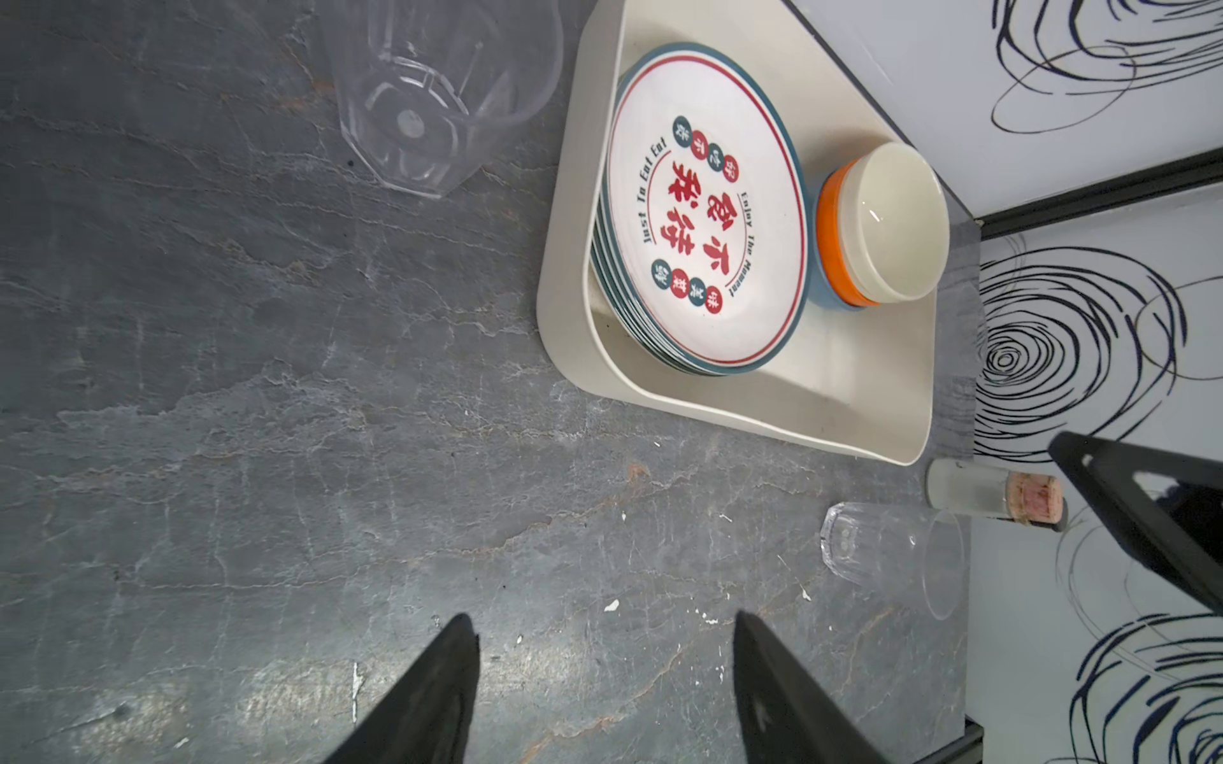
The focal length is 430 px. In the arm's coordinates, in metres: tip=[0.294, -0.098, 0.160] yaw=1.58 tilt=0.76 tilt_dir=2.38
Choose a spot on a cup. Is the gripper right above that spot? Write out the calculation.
Cup: pixel (443, 70)
Going straight down, the gripper lands at: (437, 507)
Error right in the picture ~ -0.002 m
Error up in the picture ~ 0.221 m
Picture right, in the arm's axes = (cos(yaw), sin(yaw)) = (cos(1.58), sin(1.58)) = (-0.009, 1.000)
Picture up, in the arm's axes = (-sin(yaw), cos(yaw)) = (-1.000, -0.009)
Move = error right * picture right + error up * picture up = -0.002 * (-0.009, 1.000) + 0.221 * (-1.000, -0.009) = (-0.221, -0.004) m
Goal = tip + move = (0.294, -0.098) + (-0.221, -0.004) = (0.073, -0.102) m
Length of the move = sqrt((-0.221)**2 + (-0.004)**2) = 0.221 m
Lined up (within 0.02 m)? 0.221 >= 0.02, so no
